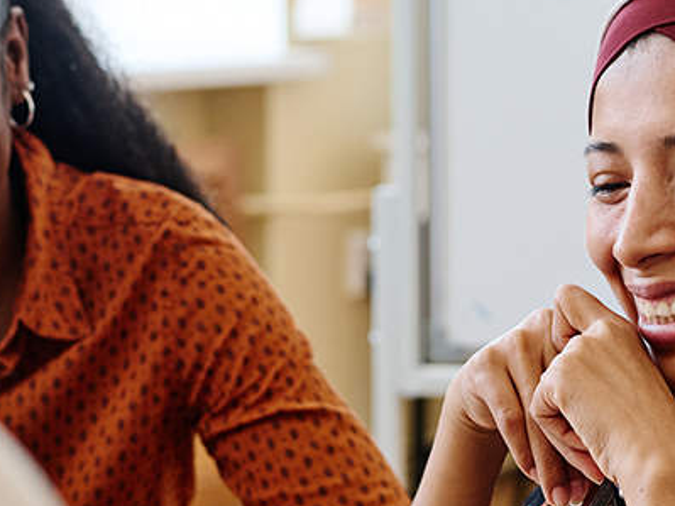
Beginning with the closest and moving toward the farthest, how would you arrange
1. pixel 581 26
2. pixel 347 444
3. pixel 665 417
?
pixel 665 417 < pixel 347 444 < pixel 581 26

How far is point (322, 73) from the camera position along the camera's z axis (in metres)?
4.87

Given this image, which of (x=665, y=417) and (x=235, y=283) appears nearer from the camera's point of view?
(x=665, y=417)

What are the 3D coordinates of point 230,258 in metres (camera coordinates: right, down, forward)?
(-0.10, 0.00, 1.72)

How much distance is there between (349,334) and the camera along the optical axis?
16.6ft

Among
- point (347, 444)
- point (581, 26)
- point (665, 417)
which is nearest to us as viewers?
point (665, 417)

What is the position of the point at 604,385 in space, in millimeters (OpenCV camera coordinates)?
(189, 93, 1291)

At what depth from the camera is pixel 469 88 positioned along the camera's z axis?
258 centimetres

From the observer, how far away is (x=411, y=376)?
261cm

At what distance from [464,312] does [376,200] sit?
0.69 ft

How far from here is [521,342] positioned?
138 cm

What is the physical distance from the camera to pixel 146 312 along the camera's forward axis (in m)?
1.69

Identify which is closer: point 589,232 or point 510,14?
point 589,232

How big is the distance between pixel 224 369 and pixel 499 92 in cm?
103

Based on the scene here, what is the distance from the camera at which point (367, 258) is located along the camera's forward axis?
5013 mm

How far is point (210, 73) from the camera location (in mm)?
4488

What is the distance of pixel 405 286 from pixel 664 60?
51.6 inches

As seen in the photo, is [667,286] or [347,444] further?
[347,444]

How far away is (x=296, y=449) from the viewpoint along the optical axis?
1.61 meters

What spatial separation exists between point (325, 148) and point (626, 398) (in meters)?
3.71

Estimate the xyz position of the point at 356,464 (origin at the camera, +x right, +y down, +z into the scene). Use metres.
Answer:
(0.02, 0.19, 1.62)

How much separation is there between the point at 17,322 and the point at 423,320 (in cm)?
102

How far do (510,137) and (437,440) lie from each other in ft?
3.98
